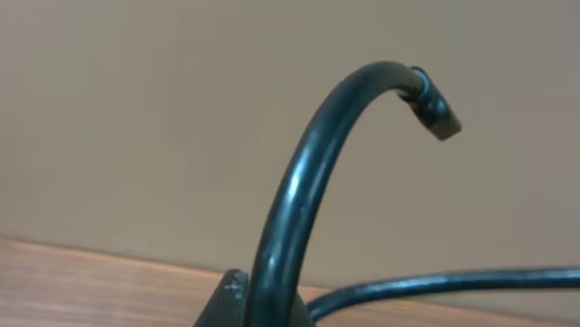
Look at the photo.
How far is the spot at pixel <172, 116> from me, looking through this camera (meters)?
0.542 m

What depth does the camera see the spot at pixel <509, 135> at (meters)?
0.544 m

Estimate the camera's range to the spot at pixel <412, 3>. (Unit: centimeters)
46.8 cm

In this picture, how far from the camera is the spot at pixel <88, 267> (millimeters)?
633 mm

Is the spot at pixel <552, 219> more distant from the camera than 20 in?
yes

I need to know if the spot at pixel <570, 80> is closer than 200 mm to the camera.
no

